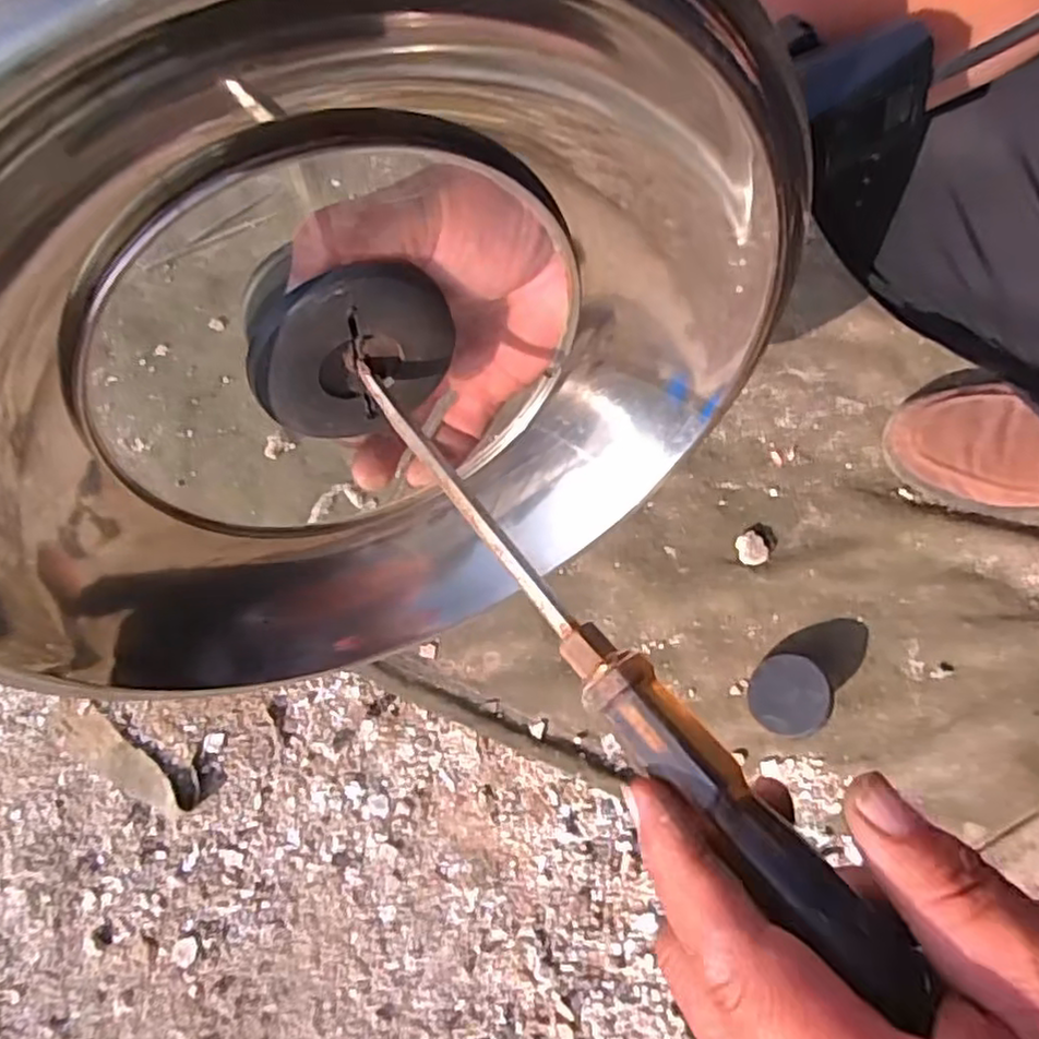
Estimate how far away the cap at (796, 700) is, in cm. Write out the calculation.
Endpoints: (746, 695), (833, 695)
True size ≈ 6.3 cm
Apparent size = 833 - 746 = 87 px
Focal length ≈ 740 px
Depth = focal length × true size / apparent size = 740 × 6.3 / 87 = 53.6 cm
